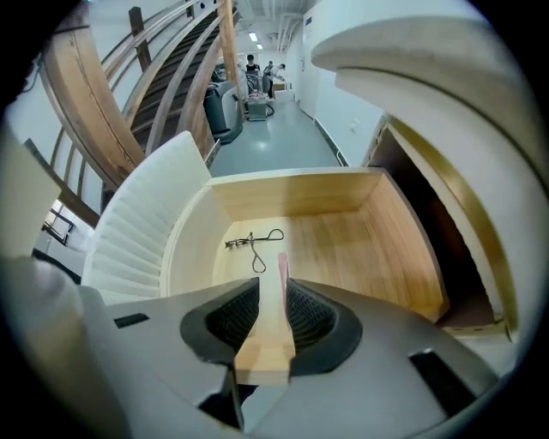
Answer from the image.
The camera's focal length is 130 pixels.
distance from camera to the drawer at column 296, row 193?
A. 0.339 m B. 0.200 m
B. 0.200 m
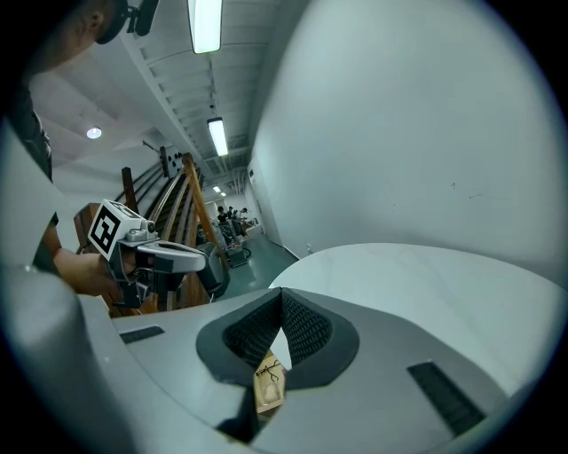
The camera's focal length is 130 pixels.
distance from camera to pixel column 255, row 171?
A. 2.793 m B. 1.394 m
A. 2.793 m
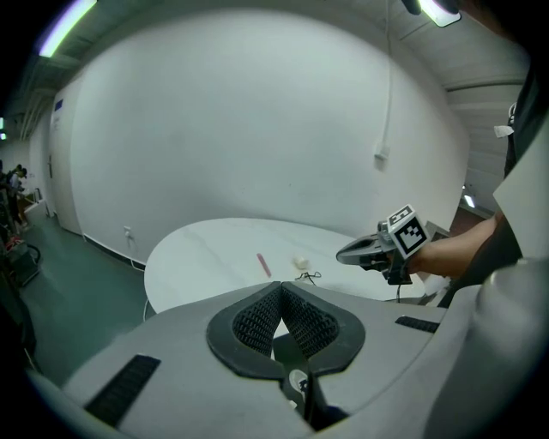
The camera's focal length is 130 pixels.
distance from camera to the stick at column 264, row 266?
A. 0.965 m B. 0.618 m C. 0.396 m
C. 0.396 m
